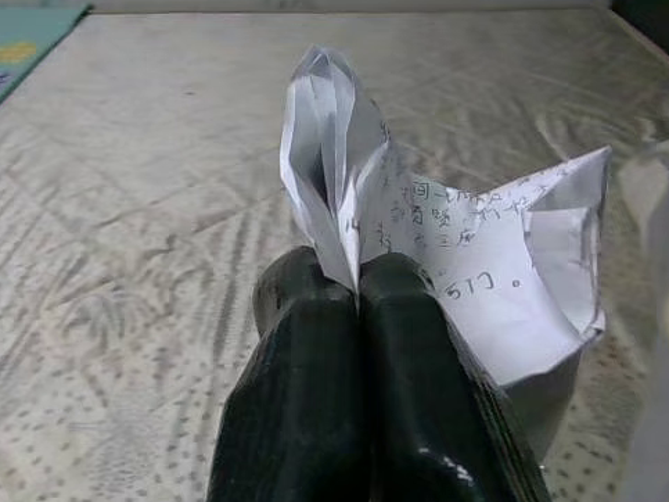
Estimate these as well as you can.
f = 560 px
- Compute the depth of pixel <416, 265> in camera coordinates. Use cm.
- Roughly 9.5 cm from the viewpoint.
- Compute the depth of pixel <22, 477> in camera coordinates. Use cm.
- Roughly 44.2 cm from the viewpoint.
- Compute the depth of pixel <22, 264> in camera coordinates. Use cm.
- Roughly 63.2 cm from the viewpoint.
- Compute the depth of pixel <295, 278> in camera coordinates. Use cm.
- Roughly 8.7 cm from the viewpoint.
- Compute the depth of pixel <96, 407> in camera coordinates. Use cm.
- Roughly 49.2 cm from the viewpoint.
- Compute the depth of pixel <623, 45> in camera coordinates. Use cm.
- Roughly 110.7 cm from the viewpoint.
